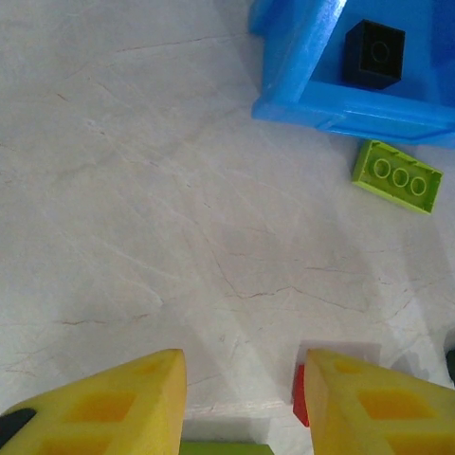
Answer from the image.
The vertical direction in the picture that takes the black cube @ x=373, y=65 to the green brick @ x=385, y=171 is down.
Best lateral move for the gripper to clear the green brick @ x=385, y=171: left.
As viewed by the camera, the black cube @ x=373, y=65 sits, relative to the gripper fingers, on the right.
